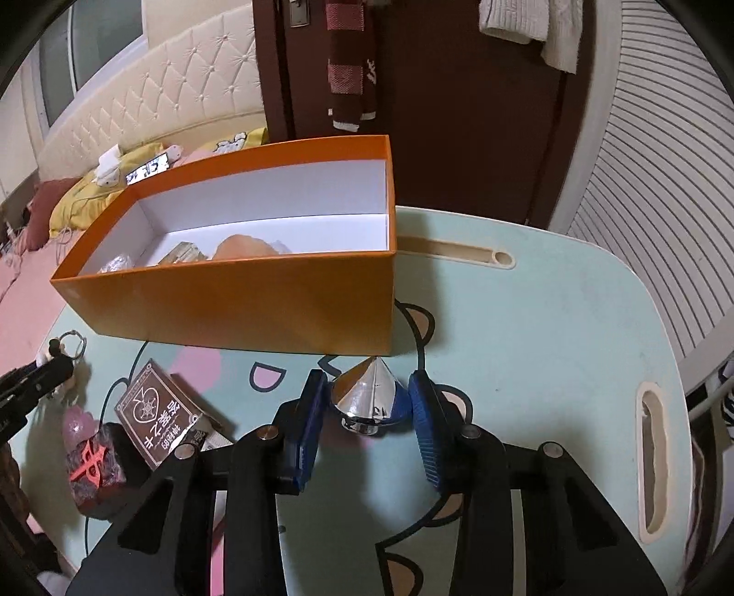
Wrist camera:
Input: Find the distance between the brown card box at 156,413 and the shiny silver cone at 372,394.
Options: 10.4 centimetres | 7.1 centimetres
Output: 10.4 centimetres
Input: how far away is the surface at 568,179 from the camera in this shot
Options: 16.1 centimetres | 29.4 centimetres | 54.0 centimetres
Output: 54.0 centimetres
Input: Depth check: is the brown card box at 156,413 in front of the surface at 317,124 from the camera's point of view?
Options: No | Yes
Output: Yes
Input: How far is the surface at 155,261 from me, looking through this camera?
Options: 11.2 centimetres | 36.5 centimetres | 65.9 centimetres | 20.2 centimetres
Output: 20.2 centimetres
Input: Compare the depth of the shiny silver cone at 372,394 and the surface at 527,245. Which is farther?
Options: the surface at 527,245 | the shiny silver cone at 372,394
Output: the surface at 527,245
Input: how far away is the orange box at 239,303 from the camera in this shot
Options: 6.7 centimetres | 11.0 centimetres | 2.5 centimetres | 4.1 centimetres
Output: 11.0 centimetres
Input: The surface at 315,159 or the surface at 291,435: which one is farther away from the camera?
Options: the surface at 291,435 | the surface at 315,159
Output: the surface at 315,159
